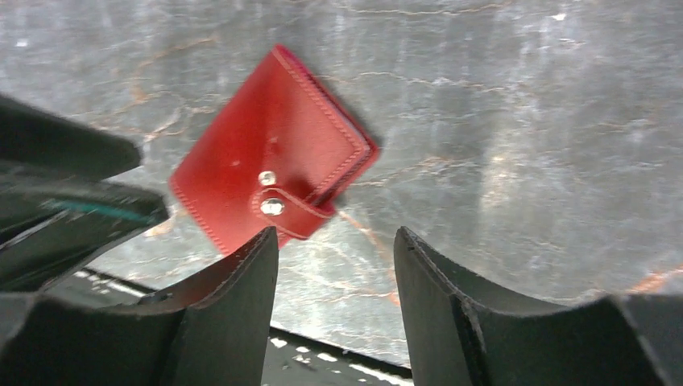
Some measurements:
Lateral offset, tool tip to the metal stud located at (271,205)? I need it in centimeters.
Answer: Lining my fingers up with the metal stud located at (271,205) takes a sideways move of 3.4 cm to the left.
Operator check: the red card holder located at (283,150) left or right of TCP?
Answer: From the hand's current position, the red card holder located at (283,150) is to the left.
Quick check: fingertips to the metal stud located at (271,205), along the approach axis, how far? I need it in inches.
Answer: Looking down the gripper's axis, the fingertips are behind the metal stud located at (271,205) by 1.2 in.
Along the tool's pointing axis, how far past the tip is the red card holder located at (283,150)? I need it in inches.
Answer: Along the tool axis, the red card holder located at (283,150) sits beyond the tool tip by 2.0 in.
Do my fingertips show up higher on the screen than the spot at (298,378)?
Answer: Yes.
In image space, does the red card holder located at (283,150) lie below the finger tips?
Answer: No.
